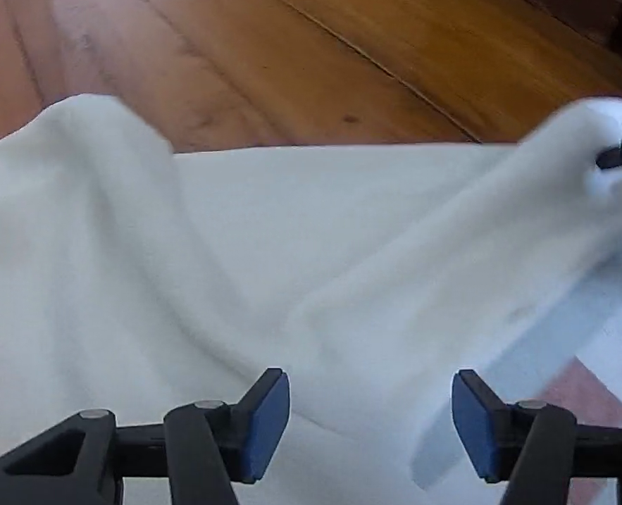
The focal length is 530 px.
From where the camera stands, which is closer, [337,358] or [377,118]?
[337,358]

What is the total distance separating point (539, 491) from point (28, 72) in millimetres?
401

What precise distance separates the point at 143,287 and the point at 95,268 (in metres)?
0.025

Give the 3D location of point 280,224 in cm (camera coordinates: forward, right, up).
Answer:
(26.1, -1.5, 1.4)

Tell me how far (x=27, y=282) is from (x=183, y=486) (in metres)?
0.174

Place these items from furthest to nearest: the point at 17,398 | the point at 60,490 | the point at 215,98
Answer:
the point at 215,98
the point at 17,398
the point at 60,490

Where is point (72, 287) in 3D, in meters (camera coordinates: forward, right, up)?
(0.214, -0.105, -0.014)

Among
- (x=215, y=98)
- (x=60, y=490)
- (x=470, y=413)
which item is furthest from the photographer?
(x=215, y=98)

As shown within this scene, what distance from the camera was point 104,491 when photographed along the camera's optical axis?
0.075 metres

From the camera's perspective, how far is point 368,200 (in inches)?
11.16

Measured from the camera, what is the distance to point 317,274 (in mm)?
241

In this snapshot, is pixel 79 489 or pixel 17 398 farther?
pixel 17 398

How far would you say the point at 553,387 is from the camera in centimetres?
20.4

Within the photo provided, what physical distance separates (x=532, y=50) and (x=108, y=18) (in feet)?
1.474

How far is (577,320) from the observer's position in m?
0.235

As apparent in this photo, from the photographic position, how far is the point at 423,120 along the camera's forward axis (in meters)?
0.364

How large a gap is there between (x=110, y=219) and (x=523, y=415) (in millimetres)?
205

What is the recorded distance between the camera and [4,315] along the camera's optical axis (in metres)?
0.198

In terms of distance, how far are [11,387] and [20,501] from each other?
136 mm

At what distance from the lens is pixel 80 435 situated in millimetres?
89

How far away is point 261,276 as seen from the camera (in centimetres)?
23.5

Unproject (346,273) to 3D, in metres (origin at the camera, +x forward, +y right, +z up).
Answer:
(0.239, 0.016, -0.010)

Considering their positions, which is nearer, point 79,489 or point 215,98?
point 79,489
